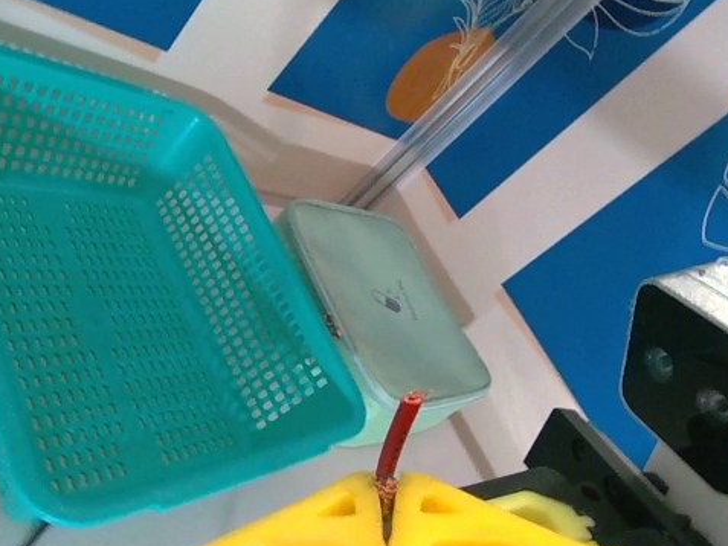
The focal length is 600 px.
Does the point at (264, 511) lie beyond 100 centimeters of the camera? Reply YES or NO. NO
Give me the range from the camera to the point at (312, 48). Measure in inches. 25 inches
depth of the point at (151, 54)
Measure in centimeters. 55 centimeters
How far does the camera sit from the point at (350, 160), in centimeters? 85 centimeters
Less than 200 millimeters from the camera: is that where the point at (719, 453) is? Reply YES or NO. YES
